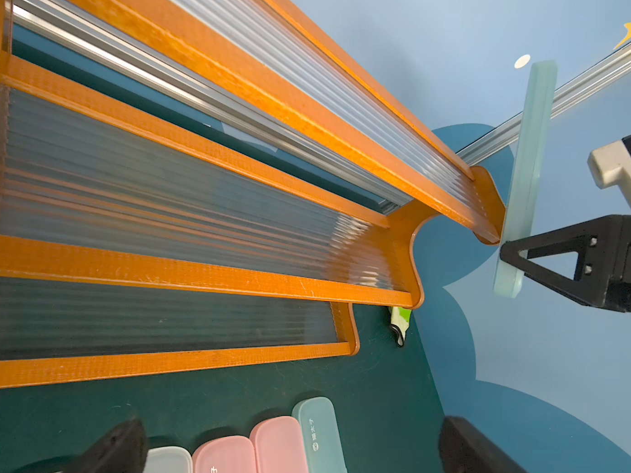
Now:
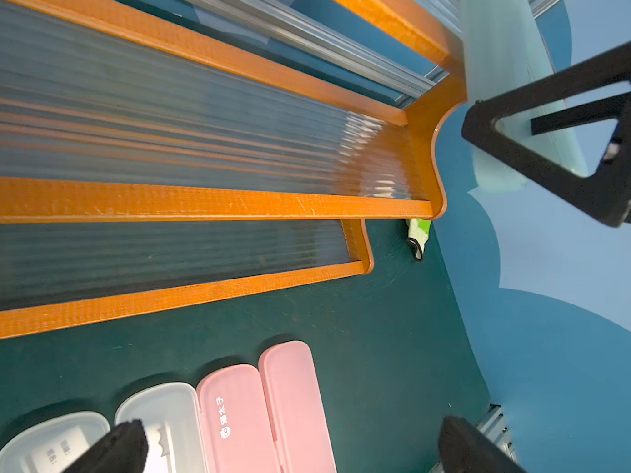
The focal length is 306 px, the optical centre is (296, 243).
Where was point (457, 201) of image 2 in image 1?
[433, 295]
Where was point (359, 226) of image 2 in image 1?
[346, 309]
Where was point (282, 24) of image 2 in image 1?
[290, 141]
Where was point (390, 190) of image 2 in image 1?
[374, 280]
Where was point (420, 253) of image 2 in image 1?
[401, 339]
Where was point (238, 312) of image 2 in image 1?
[230, 383]
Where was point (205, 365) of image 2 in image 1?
[200, 434]
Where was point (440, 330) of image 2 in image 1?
[421, 421]
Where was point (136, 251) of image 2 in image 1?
[148, 315]
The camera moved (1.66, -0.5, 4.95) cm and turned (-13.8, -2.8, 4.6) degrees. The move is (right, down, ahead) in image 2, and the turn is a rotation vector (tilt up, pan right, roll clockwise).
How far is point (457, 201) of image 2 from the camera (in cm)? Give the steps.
Same point in image 1: (433, 295)
Lens distortion: small
With the camera's turn undone = (433, 295) rotated by (13.8, 2.8, -4.6) degrees = (451, 209)
Disparity in y = 209 - 201 = 8 px, too small to triangulate
Depth ≈ 69.2 cm
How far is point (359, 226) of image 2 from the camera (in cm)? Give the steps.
Same point in image 1: (346, 309)
Lens distortion: small
With the camera's turn undone = (346, 309) rotated by (13.8, 2.8, -4.6) degrees = (362, 230)
Disparity in y = 230 - 226 = 4 px, too small to triangulate
Depth ≈ 48.0 cm
